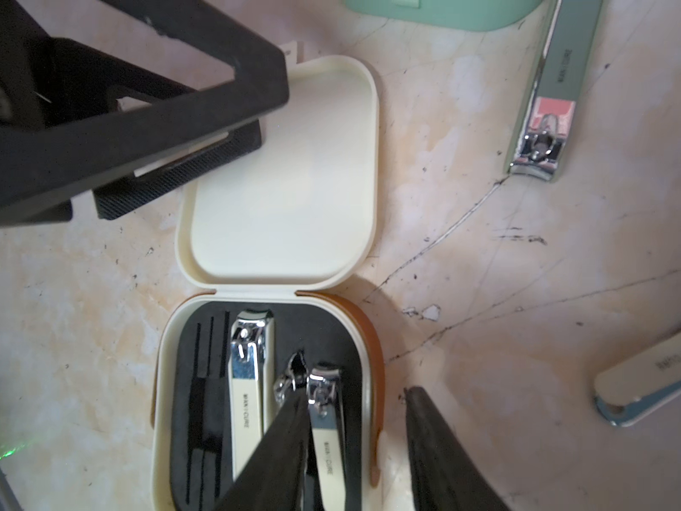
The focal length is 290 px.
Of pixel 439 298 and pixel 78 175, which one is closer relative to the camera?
pixel 78 175

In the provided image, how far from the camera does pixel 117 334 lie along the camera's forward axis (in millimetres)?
182

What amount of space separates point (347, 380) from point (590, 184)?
0.115 meters

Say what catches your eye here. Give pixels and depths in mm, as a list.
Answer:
- cream case (164, 398): 143 mm
- small clipper (327, 442): 111 mm
- open case (203, 411): 137 mm

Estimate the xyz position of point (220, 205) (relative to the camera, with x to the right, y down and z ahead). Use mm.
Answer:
(-64, -25, 155)

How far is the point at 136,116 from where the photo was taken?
72 millimetres

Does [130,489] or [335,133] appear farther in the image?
[130,489]

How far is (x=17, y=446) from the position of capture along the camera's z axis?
0.205 m

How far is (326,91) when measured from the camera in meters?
0.145

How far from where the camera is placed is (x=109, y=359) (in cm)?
18.2

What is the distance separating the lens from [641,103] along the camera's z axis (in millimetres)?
100

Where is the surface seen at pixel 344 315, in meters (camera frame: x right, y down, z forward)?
(0.002, 0.022, 0.112)

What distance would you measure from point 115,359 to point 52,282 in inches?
3.36

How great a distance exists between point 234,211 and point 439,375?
0.398 ft

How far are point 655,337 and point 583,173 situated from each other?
5.8 centimetres

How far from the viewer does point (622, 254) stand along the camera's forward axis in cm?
9.8

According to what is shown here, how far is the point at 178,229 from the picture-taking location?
0.160 meters

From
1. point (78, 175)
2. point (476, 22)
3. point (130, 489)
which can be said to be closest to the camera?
point (78, 175)
